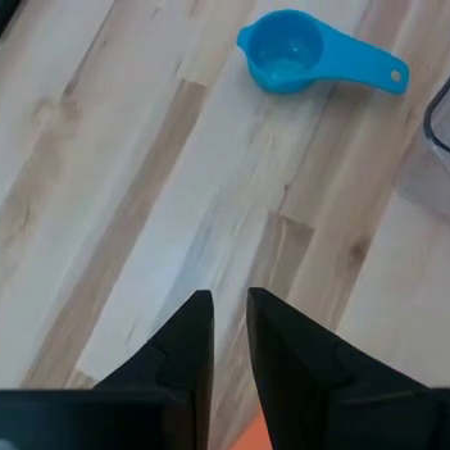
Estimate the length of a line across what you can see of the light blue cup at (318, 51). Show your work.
True size ≈ 11.7 cm
Opposite edges: (242, 51), (389, 51)
Apparent size = 389 - 242 = 147 px
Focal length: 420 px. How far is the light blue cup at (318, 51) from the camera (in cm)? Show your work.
Depth = focal length · true size / apparent size = 420 · 11.7 / 147 = 33.4 cm
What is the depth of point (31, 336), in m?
0.350
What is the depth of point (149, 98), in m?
0.382
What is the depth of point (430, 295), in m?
0.316
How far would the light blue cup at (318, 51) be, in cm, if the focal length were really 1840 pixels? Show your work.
Depth = focal length · true size / apparent size = 1840 · 11.7 / 147 = 146.4 cm
